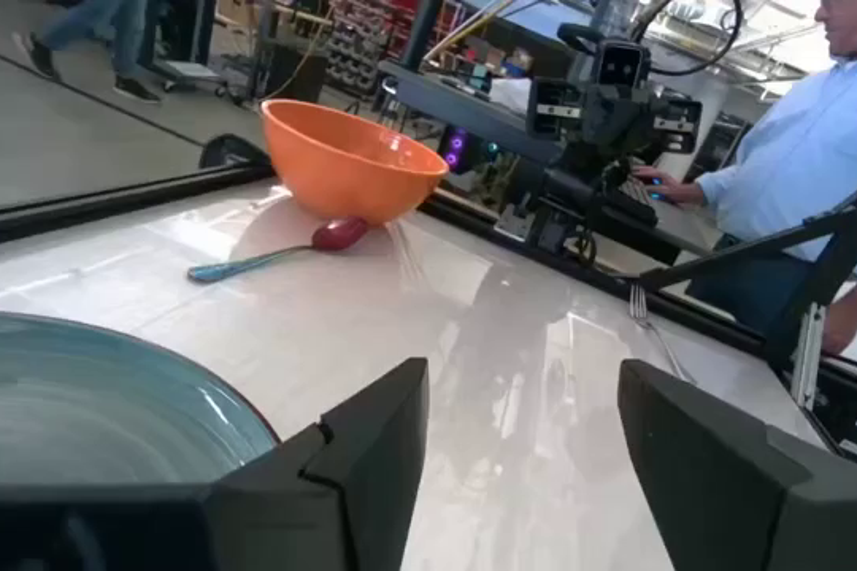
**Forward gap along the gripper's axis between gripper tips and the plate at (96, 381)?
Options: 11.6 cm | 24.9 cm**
11.6 cm

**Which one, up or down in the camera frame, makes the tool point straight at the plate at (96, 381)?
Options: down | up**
down

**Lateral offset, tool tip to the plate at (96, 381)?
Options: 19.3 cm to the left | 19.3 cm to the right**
19.3 cm to the left

